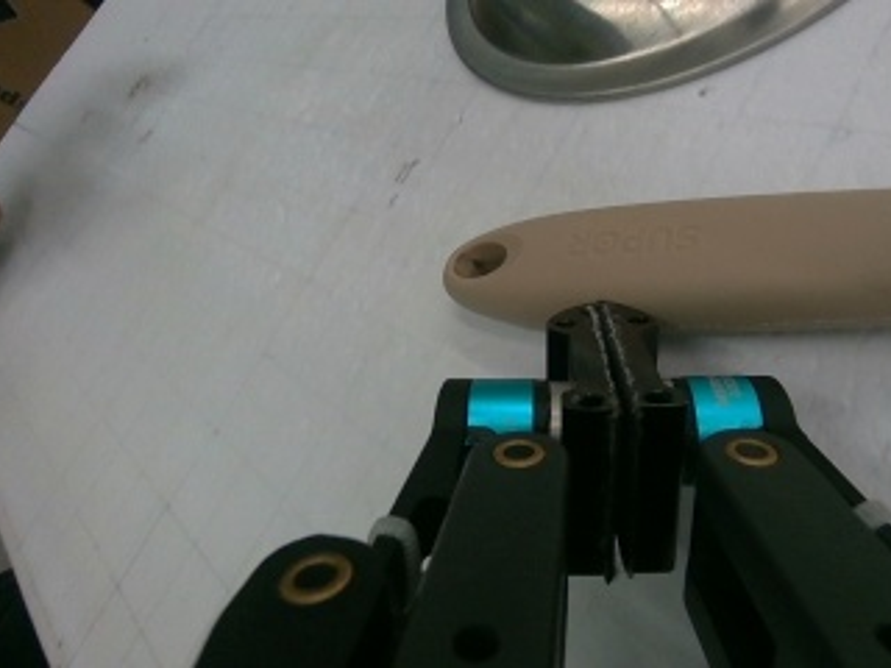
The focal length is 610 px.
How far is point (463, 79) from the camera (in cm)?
17.4
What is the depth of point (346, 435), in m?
0.140
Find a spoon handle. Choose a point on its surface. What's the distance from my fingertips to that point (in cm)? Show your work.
Where the fingertips would meet: pixel (583, 378), depth ≈ 11.2 cm
Spoon handle: pixel (836, 257), depth ≈ 9.1 cm
Ahead = object depth − fingertip depth = 9.1 − 11.2 = -2.1 cm
Right of the fingertips ≈ 3.7 cm
Down from the fingertips ≈ -2.0 cm
Straight-line distance = √(ahead² + right² + down²) = √((-2.1)² + 3.7² + (-2.0)²) = 4.7 cm
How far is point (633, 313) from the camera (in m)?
0.094
